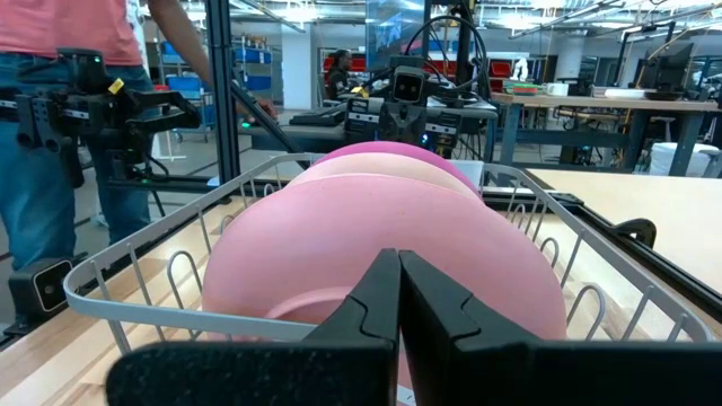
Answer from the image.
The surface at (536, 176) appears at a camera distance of 1.20 m.
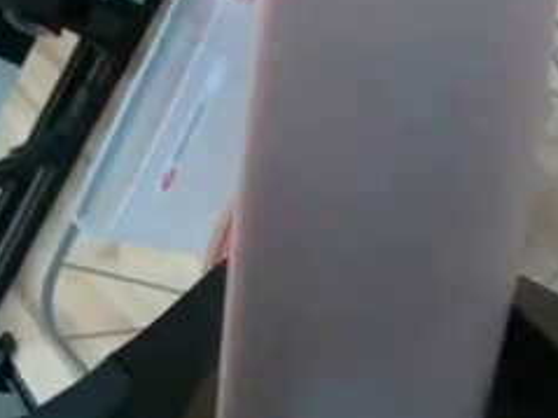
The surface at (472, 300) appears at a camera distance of 0.08 m.
